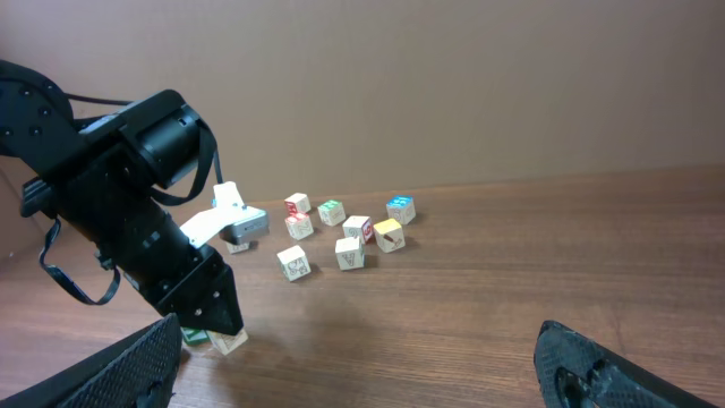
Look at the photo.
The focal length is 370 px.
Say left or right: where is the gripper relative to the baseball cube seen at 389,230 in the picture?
left
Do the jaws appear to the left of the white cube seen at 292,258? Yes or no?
no
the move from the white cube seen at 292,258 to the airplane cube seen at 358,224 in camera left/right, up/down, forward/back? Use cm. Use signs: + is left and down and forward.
-8.1, -4.0, +4.5
